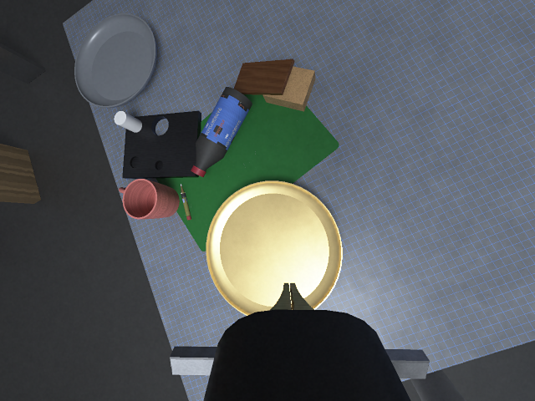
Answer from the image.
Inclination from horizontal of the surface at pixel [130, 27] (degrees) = 26
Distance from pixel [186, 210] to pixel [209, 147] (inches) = 6
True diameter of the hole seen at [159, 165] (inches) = 1
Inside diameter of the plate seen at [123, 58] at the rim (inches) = 9
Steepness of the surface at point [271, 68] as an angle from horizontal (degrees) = 21
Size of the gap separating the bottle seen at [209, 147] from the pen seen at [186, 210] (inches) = 2
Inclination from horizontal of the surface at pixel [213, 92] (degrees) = 0
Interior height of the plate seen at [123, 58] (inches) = 1
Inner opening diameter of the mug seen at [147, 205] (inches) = 3
